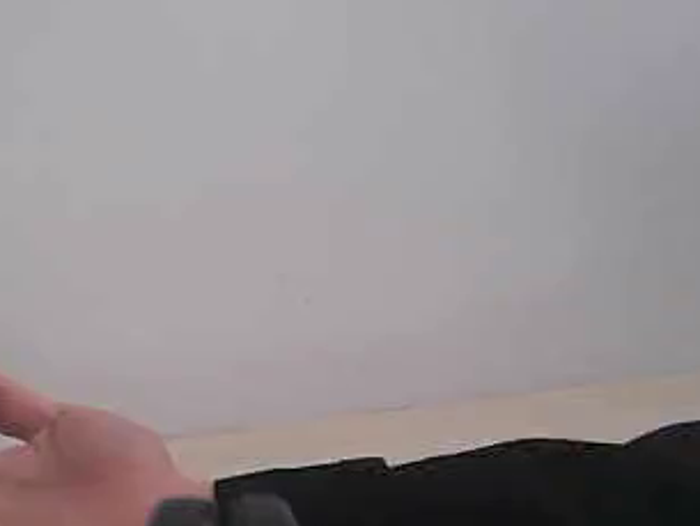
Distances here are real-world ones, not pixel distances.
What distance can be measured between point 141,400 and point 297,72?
22.5cm

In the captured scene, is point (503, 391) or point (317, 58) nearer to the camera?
point (317, 58)

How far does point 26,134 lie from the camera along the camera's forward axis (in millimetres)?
626

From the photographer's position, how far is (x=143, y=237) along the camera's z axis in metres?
0.659

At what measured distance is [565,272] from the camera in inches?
28.33

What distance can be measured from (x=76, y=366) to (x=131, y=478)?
1.157 feet

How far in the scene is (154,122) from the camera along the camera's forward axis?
0.637 meters

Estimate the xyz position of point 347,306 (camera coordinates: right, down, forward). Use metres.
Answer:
(-0.002, 0.027, 0.700)

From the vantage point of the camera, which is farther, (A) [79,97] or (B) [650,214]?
(B) [650,214]

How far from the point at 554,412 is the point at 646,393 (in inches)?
2.44

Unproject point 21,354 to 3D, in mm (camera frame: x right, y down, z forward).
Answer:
(-199, 56, 671)

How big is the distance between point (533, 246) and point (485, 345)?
70 millimetres

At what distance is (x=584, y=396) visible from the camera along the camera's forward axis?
0.731 meters

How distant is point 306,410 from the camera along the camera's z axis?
2.361ft

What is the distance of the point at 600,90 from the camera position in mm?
682

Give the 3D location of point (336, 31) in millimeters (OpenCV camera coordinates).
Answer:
(-8, -130, 639)

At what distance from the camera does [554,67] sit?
672mm

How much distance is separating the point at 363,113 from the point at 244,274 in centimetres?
11.9

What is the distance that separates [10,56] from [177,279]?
163mm

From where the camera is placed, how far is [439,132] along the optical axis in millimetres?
672

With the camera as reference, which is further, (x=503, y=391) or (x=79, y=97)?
(x=503, y=391)
